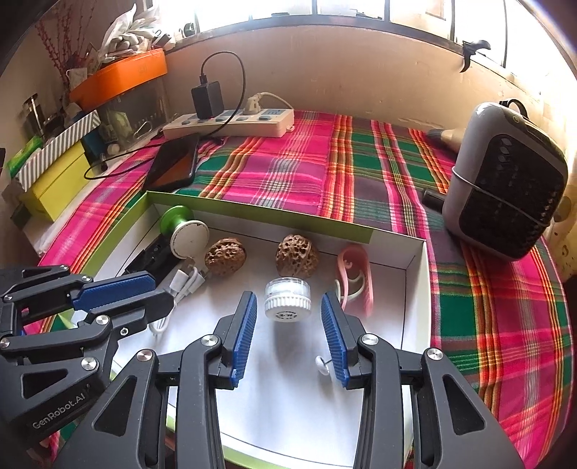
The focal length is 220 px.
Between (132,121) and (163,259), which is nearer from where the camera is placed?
(163,259)

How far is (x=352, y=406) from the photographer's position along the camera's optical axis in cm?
9.7

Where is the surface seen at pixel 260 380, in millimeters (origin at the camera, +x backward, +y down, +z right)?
(-111, 81, -16)

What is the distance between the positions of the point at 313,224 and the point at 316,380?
0.099 m

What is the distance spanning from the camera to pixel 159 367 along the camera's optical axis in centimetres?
6.4

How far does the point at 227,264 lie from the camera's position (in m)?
0.143

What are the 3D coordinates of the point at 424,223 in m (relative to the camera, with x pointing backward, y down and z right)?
(-0.182, -0.017, 0.131)

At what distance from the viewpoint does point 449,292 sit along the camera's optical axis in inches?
5.38

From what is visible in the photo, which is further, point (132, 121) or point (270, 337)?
point (132, 121)

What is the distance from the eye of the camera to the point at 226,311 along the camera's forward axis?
0.141m

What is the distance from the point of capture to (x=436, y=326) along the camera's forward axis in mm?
122

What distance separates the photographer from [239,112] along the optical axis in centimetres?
34.4

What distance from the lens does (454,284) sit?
14.0cm

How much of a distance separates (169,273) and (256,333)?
88mm

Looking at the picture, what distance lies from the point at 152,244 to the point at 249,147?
7.84 inches

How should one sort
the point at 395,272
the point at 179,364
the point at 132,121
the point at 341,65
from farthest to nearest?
1. the point at 132,121
2. the point at 341,65
3. the point at 395,272
4. the point at 179,364

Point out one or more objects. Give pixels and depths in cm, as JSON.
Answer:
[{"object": "small white jar", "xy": [287, 298], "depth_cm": 11.6}, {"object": "plaid cloth", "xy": [307, 166], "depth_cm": 24.7}, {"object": "tray", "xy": [417, 289], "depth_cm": 12.0}, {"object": "pitted walnut", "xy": [296, 256], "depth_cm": 13.6}, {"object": "pink clip", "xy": [355, 278], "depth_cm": 13.4}, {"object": "smoother walnut", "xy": [225, 256], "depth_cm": 14.2}]

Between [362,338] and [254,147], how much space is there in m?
0.283
